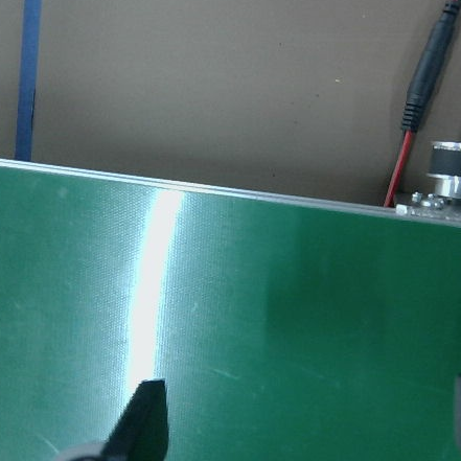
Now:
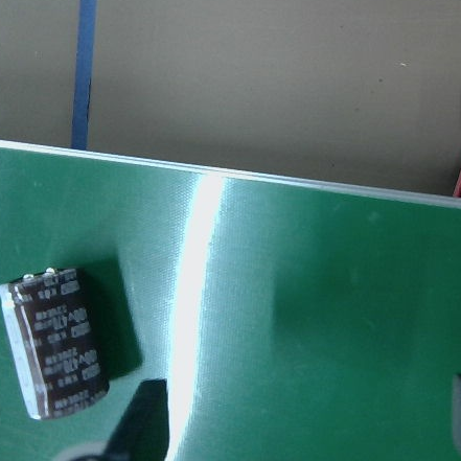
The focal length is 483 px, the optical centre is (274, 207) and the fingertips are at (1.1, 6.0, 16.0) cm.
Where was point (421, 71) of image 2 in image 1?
[354, 87]
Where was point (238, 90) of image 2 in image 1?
[184, 102]
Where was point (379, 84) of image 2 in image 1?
[316, 98]
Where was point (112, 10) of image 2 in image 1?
[56, 22]
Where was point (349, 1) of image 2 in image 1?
[287, 20]
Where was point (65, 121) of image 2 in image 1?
[8, 131]
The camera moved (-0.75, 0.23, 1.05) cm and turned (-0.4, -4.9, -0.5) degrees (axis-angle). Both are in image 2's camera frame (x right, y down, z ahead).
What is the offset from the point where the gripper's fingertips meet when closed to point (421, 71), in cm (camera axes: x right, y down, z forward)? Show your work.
Same point in image 1: (354, 87)
Lens distortion: small
With the camera's turn undone = (354, 87) rotated by (0.4, 4.9, 0.5) degrees = (398, 82)
Parallax in x = 398 − 421 = -23 px
Pixels from centre = 398 − 274 = 124 px
Depth = (focal length × move right − pixels from centre × move ahead) ÷ parallax = (483 × (-0.75) − 124 × 1.05) ÷ (-23) = (-362.25 − 130.2) ÷ (-23) = -492.45 ÷ (-23) = 21.4 cm
Right of the camera = (x − centre x) × depth ÷ focal length = (421 − 274) × 21.4 ÷ 483 = 6.5 cm
Down from the camera = (y − centre y) × depth ÷ focal length = (71 − 207) × 21.4 ÷ 483 = -6.0 cm
Offset = (right, down, depth) − fingertips = (6.5, -6.0, 21.4) − (1.1, 6.0, 16.0) = (5.4, -12.0, 5.4) cm
If I closed now, would that point be between the fingertips? no
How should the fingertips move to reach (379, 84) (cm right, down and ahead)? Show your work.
Same point in image 1: (316, 98)
Lens distortion: small
With the camera's turn undone = (316, 98) rotated by (0.4, 4.9, 0.5) degrees = (359, 94)
Parallax in x = 359 − 379 = -20 px
Pixels from centre = 359 − 274 = 85 px
Depth = (focal length × move right − pixels from centre × move ahead) ÷ parallax = (483 × (-0.75) − 85 × 1.05) ÷ (-20) = (-362.25 − 89.25) ÷ (-20) = -451.5 ÷ (-20) = 22.6 cm
Right of the camera = (x − centre x) × depth ÷ focal length = (379 − 274) × 22.6 ÷ 483 = 4.9 cm
Down from the camera = (y − centre y) × depth ÷ focal length = (84 − 207) × 22.6 ÷ 483 = -5.8 cm
Offset = (right, down, depth) − fingertips = (4.9, -5.8, 22.6) − (1.1, 6.0, 16.0) = (3.8, -11.8, 6.6) cm
If I closed now, would that point be between the fingertips? no
